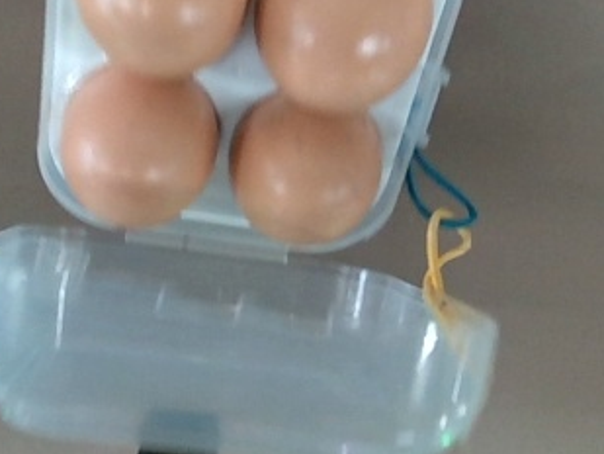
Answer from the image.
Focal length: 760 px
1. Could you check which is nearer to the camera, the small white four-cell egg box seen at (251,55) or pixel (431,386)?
small white four-cell egg box seen at (251,55)
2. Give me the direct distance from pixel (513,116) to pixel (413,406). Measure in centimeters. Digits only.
9.8
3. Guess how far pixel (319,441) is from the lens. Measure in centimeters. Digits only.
20.7
